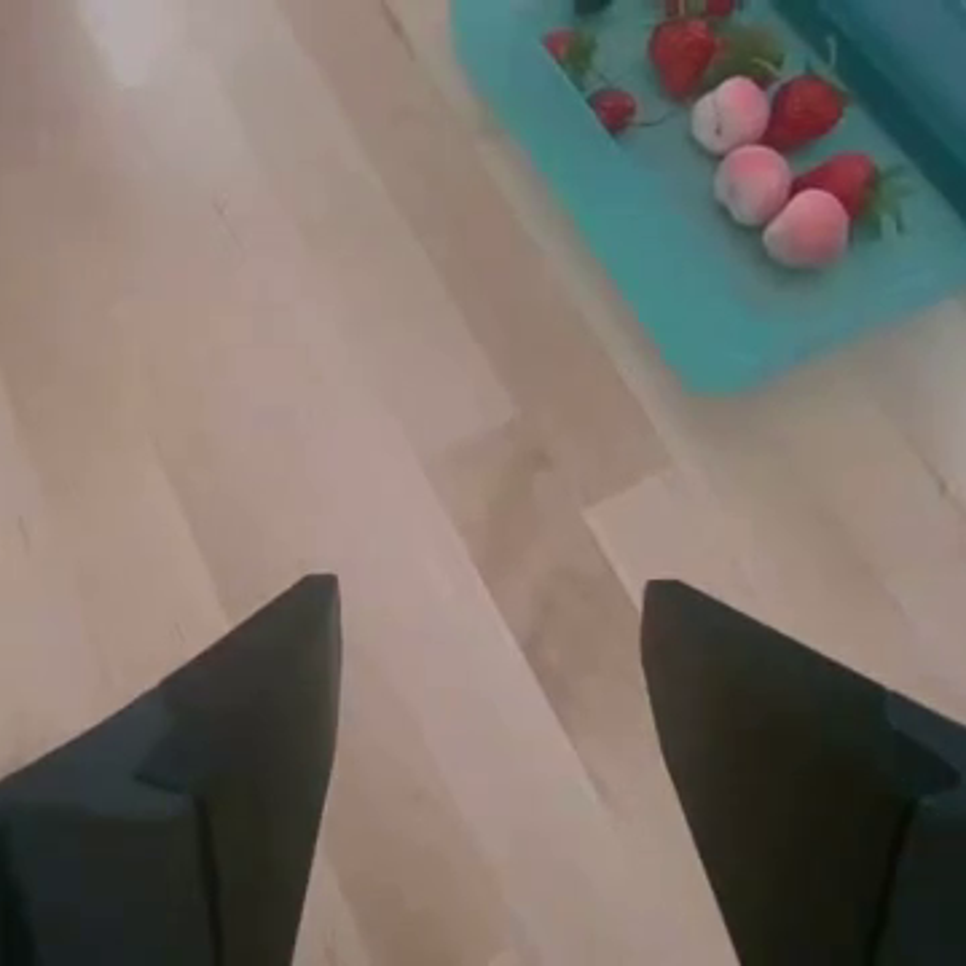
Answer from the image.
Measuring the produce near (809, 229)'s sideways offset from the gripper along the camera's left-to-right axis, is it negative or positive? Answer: positive
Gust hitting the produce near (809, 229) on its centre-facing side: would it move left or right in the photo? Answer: right
